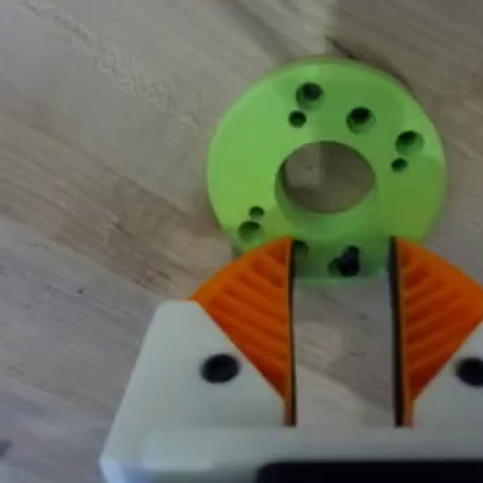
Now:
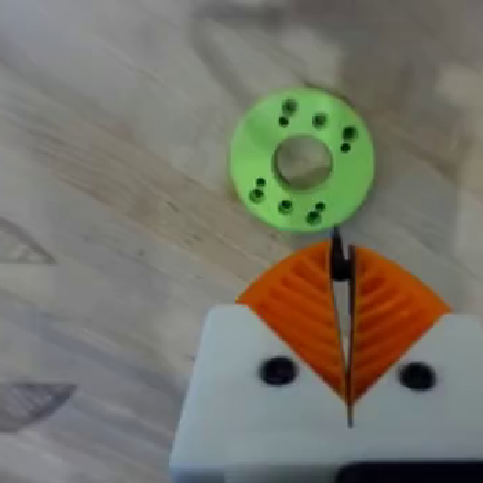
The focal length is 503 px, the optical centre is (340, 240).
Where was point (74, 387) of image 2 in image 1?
[9, 443]
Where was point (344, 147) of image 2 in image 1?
[398, 164]
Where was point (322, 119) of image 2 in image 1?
[364, 116]
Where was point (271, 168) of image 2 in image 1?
[274, 191]
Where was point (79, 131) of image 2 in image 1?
out of view
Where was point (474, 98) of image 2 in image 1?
out of view
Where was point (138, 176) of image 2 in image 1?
[65, 185]
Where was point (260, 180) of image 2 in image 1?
[257, 210]
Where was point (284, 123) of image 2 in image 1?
[298, 121]
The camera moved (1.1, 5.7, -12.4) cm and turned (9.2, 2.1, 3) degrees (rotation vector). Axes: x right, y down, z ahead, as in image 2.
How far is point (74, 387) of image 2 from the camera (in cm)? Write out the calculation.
In image 1: (9, 443)
Lens distortion: small
With the camera's turn undone = (9, 443) rotated by (-9.2, -2.1, -3) degrees = (-34, 572)
Shift in y = 572 - 387 = 185 px
Pixels from centre = 572 - 240 = 332 px
Depth = (focal length * move down - pixels from centre * move ahead) / shift = (503 * 5.7 - 332 * (-12.4)) / 185 = (2867.1 - (-4116.8)) / 185 = 6983.9 / 185 = 37.8 cm
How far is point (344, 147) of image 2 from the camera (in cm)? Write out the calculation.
In image 1: (398, 164)
Lens distortion: small
With the camera's turn undone = (398, 164) rotated by (-9.2, -2.1, -3) degrees = (377, 243)
Shift in y = 243 - 147 = 96 px
Pixels from centre = 243 - 240 = 3 px
Depth = (focal length * move down - pixels from centre * move ahead) / shift = (503 * 5.7 - 3 * (-12.4)) / 96 = (2867.1 - (-37.2)) / 96 = 2904.3 / 96 = 30.3 cm
